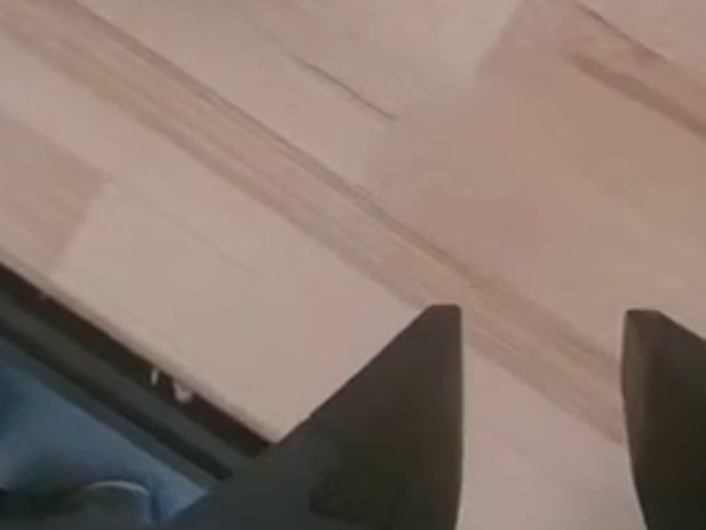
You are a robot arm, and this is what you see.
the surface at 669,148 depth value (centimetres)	28.4
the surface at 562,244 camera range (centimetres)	29.7
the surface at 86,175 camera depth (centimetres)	32.2
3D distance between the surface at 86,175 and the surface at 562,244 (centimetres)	17.0
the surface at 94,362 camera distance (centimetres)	33.3
